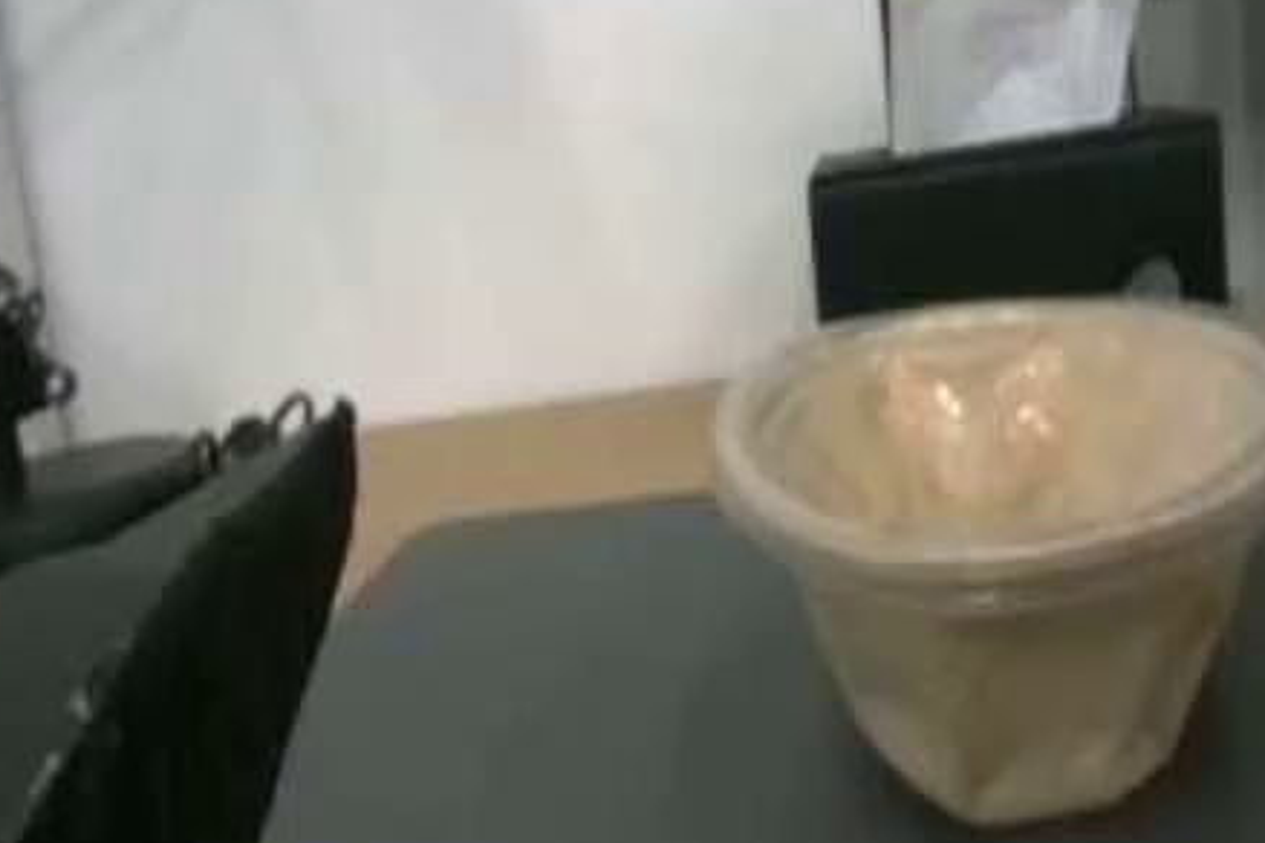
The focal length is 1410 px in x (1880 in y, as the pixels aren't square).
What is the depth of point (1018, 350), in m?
0.448
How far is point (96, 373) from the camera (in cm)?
89.4
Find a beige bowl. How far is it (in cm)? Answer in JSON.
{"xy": [1020, 648], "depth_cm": 29.3}
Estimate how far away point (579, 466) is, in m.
0.704
